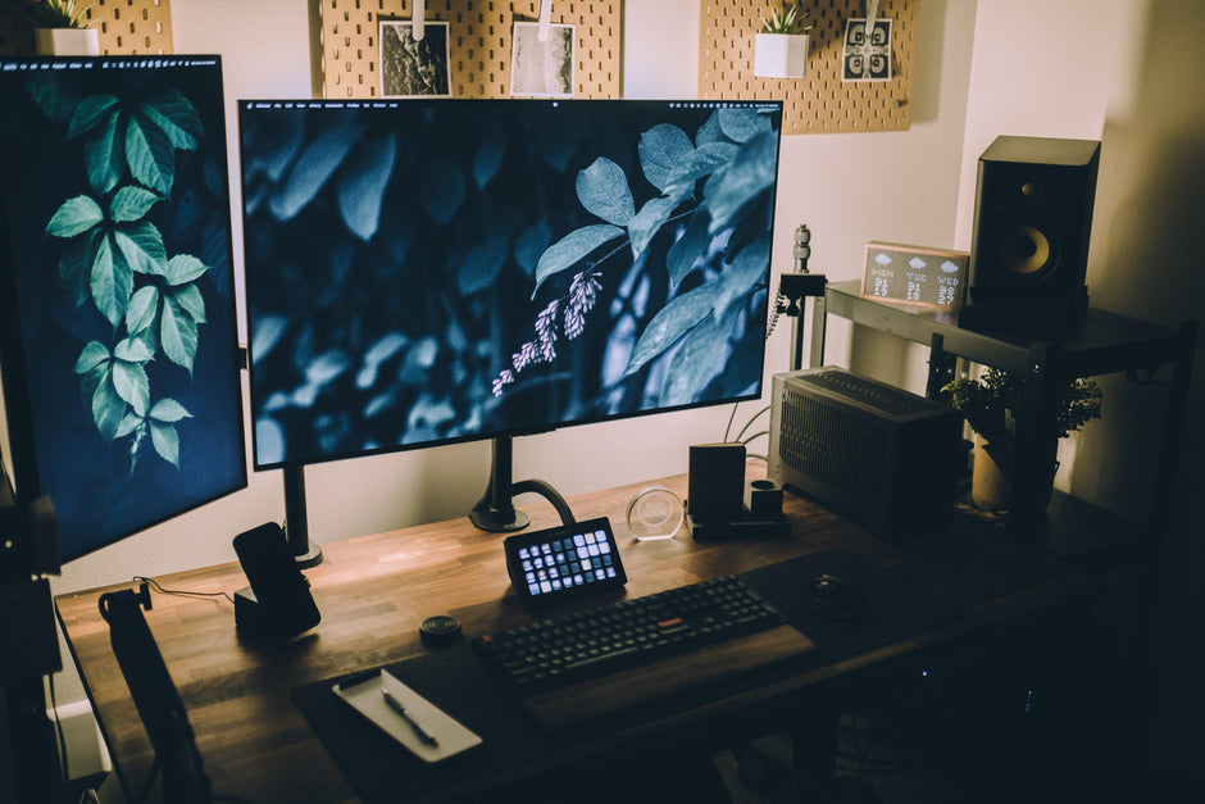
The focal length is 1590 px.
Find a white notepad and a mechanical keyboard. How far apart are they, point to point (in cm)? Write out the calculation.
White notepad: at (415, 712), depth: about 150.8 cm
Mechanical keyboard: at (637, 650), depth: about 159.6 cm
Difference in the image plane: about 21.7 cm
Depth difference = 159.6 - 150.8 = 8.8 cm
Total distance = sqrt(difference in the image plane^2 + depth difference^2) = sqrt(21.7^2 + 8.8^2) = 23.4 cm
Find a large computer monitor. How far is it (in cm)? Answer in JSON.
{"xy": [500, 264], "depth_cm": 177.8}
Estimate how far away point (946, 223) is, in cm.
251.0
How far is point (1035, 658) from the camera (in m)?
2.04
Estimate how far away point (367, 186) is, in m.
1.69
